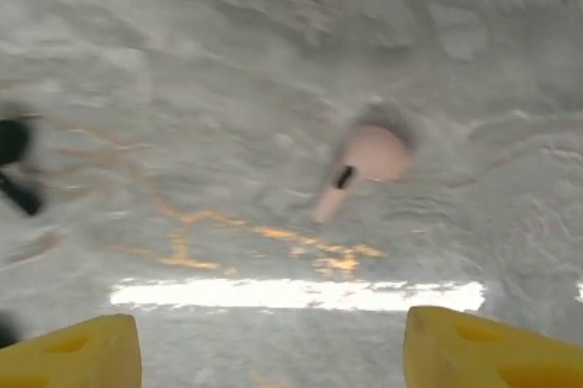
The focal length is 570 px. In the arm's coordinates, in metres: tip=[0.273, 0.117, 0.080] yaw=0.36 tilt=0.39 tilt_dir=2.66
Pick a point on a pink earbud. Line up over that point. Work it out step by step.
Pink earbud: at (368, 162)
Going straight down, the gripper lands at: (334, 212)
Gap right in the image ≈ 0.009 m
Gap up in the image ≈ 0.016 m
Image right, in the arm's axes = (cos(yaw), sin(yaw)) = (cos(0.36), sin(0.36)) = (0.936, 0.352)
Image up, in the arm's axes = (-sin(yaw), cos(yaw)) = (-0.352, 0.936)
Move = gap right × image right + gap up × image up = 0.009 × (0.936, 0.352) + 0.016 × (-0.352, 0.936) = (0.003, 0.018) m
New position = tip + move = (0.273, 0.117) + (0.003, 0.018) = (0.276, 0.135) m
Length of the move = √(0.003² + 0.018²) = 0.018 m
Lined up before moving (within 0.02 m)? 0.018 < 0.02, so yes
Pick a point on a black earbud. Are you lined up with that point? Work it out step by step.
Black earbud: at (8, 158)
Going straight down, the gripper lands at: (334, 212)
Gap right in the image ≈ -0.103 m
Gap up in the image ≈ 0.011 m
Image right, in the arm's axes = (cos(yaw), sin(yaw)) = (cos(0.36), sin(0.36)) = (0.936, 0.352)
Image up, in the arm's axes = (-sin(yaw), cos(yaw)) = (-0.352, 0.936)
Move = gap right × image right + gap up × image up = -0.103 × (0.936, 0.352) + 0.011 × (-0.352, 0.936) = (-0.100, -0.026) m
New position = tip + move = (0.273, 0.117) + (-0.100, -0.026) = (0.173, 0.091) m
Length of the move = √((-0.100)² + (-0.026)²) = 0.103 m
Lined up (within 0.02 m)? 0.103 ≥ 0.02, so no
